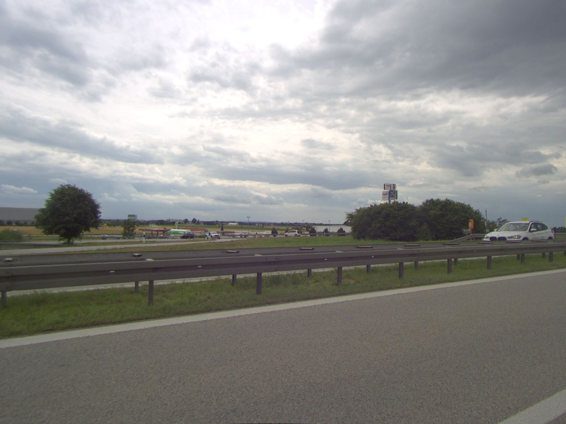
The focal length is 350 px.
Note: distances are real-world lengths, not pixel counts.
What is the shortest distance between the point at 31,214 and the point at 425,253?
4665cm

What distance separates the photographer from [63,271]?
185 inches

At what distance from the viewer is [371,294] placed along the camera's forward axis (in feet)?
21.3

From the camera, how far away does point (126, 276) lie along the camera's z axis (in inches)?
200

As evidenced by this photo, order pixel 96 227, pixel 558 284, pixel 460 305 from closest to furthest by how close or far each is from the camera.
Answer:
pixel 460 305 < pixel 558 284 < pixel 96 227

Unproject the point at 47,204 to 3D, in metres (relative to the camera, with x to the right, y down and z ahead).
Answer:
(-28.94, -0.91, 42.00)

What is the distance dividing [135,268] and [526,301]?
669cm

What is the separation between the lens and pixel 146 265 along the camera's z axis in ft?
17.1

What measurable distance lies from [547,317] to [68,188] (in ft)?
160

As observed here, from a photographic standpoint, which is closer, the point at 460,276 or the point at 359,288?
the point at 359,288

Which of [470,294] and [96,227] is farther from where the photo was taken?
[96,227]

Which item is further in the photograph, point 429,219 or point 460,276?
point 429,219

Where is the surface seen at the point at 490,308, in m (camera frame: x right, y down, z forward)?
(3.39, 1.52, 5.79)

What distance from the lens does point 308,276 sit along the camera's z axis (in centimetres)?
811

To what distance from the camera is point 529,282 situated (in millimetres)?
8146

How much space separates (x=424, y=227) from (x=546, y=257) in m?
35.3

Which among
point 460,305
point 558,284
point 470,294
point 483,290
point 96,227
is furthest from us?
point 96,227

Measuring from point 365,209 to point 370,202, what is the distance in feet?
10.8

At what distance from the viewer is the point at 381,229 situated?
49351mm

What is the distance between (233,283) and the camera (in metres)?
7.31

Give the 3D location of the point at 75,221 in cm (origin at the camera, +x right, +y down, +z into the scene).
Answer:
(-2612, 119, 4317)

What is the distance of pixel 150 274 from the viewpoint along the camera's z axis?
5273 mm

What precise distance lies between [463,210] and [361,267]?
4551cm
